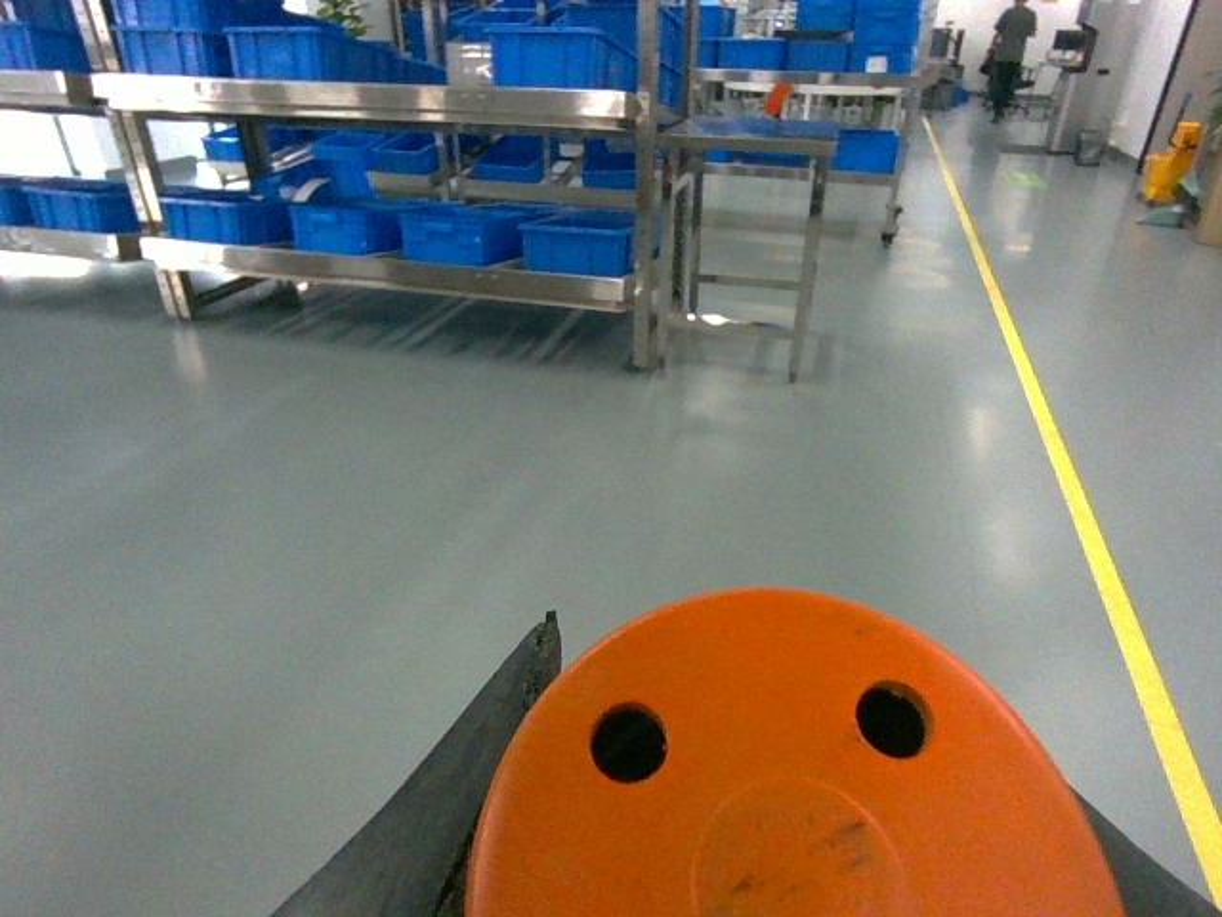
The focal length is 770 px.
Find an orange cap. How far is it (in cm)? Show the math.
Pixel: (795, 776)
Endpoints: (506, 752), (1047, 752)
Apparent size = 1047 - 506 = 541 px
Physical size ≈ 5.3 cm
Depth = focal length × physical size / apparent size = 770 × 5.3 / 541 = 7.5 cm
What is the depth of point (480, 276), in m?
2.579
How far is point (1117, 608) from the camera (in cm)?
166.4
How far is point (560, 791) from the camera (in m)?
0.074
